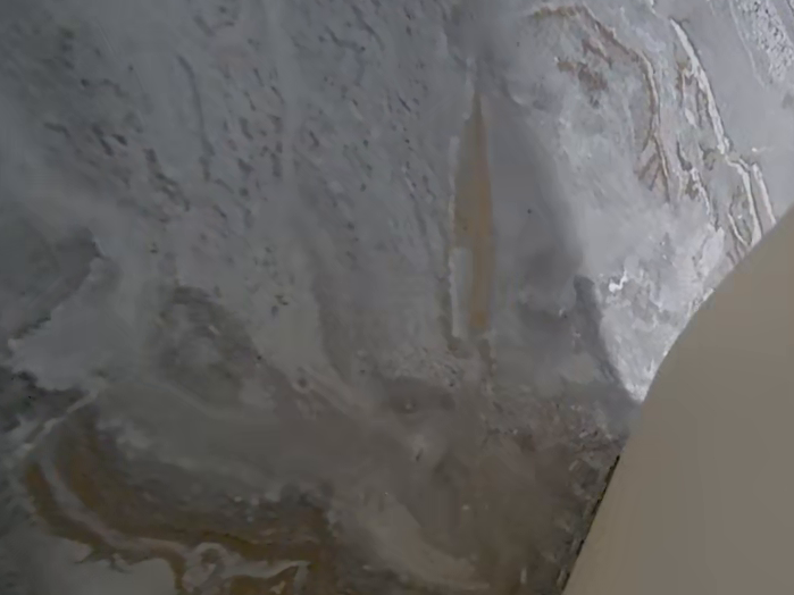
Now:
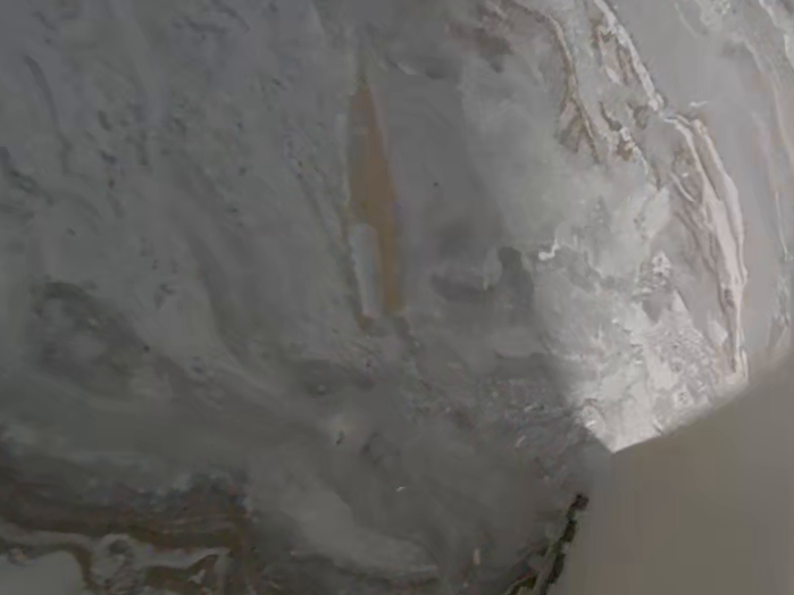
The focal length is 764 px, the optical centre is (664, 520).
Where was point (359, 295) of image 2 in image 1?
[451, 316]
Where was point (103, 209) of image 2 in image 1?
[236, 217]
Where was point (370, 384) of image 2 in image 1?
[451, 404]
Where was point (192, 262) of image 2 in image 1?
[309, 275]
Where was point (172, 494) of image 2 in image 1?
[264, 505]
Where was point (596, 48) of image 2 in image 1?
[679, 90]
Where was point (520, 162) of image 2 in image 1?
[603, 196]
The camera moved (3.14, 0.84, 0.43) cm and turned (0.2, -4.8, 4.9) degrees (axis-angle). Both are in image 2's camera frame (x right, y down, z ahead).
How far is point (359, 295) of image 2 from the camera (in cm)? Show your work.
Match in image 1: (451, 316)
Lens distortion: small, but non-square pixels can throw off triangulation
Depth ≈ 17.1 cm
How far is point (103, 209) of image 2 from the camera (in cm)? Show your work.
Match in image 1: (236, 217)
Lens distortion: small, but non-square pixels can throw off triangulation
Depth ≈ 13.3 cm
